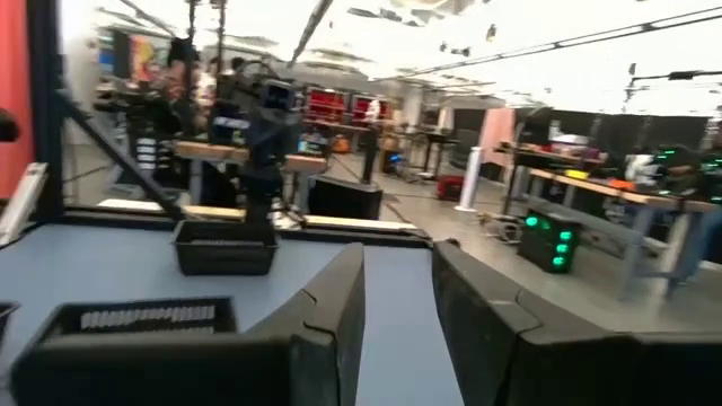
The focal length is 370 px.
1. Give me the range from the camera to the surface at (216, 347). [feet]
roughly 0.1 ft
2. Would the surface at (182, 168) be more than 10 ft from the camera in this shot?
no
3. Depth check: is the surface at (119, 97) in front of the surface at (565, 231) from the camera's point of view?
yes
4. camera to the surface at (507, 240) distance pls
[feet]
roughly 13.5 ft
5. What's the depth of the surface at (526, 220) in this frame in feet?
roughly 11.8 ft
